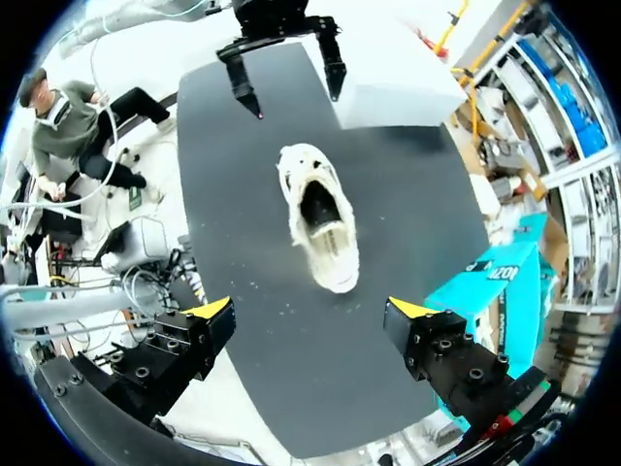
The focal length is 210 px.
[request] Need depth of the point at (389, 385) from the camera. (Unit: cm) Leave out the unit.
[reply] 34.1
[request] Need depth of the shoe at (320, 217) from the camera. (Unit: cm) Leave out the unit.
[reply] 30.3
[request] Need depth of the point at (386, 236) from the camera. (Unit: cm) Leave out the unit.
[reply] 38.1
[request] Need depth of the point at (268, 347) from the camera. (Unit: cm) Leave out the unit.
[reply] 33.8
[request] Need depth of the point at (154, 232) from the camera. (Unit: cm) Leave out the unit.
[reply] 85.9
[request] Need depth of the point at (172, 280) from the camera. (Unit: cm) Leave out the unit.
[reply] 91.1
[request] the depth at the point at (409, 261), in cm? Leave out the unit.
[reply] 37.8
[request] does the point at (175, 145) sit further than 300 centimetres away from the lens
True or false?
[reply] False.
